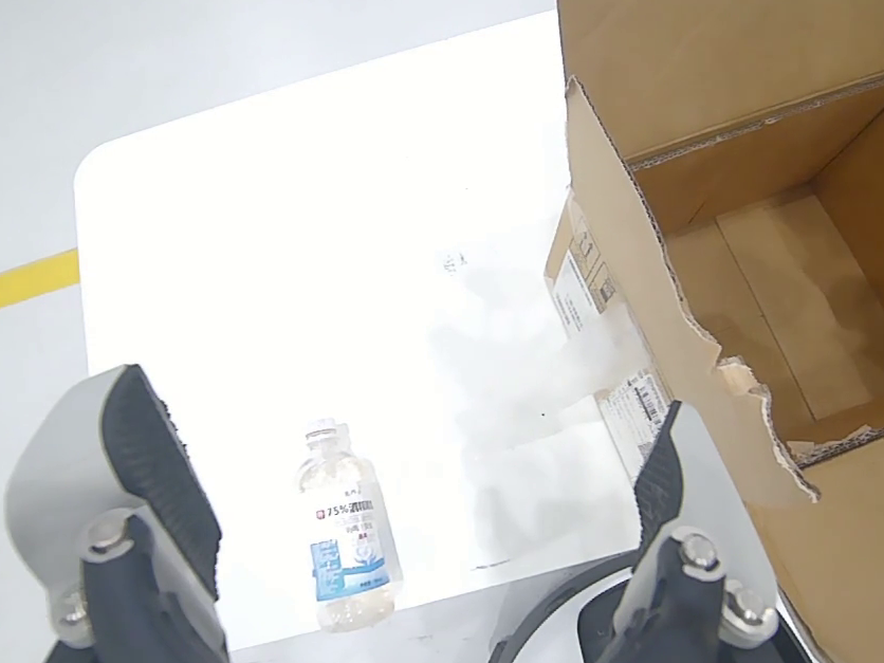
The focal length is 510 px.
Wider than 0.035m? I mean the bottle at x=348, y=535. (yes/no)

Yes

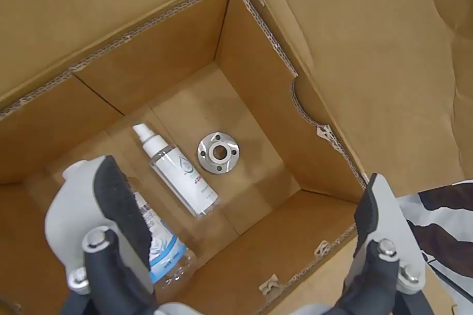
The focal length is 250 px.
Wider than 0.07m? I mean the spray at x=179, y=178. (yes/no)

No

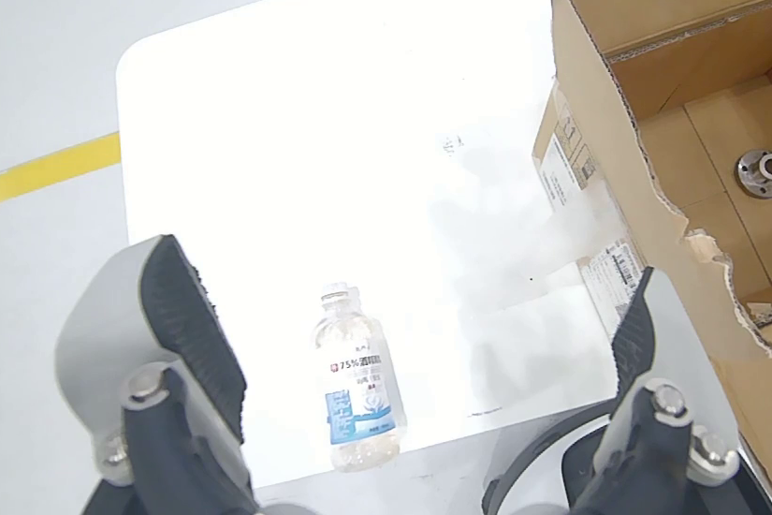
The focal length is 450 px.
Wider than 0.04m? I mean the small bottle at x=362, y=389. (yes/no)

Yes

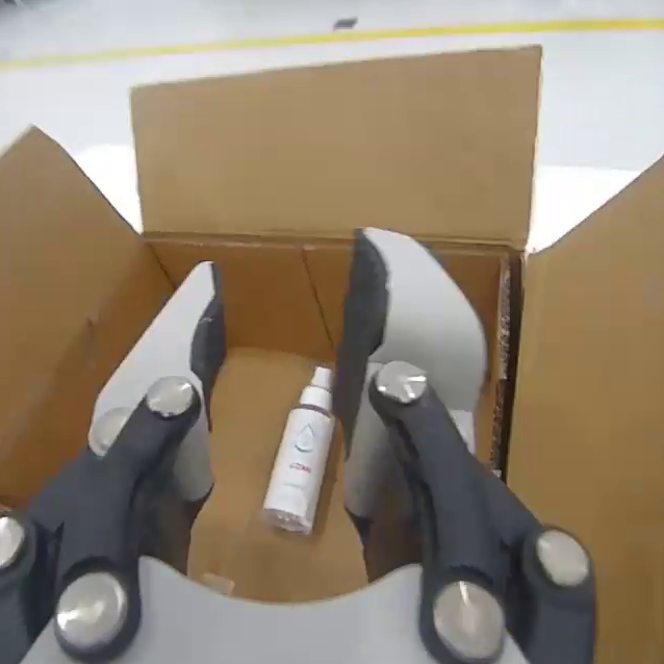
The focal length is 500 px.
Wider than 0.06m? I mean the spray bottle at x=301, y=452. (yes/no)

No

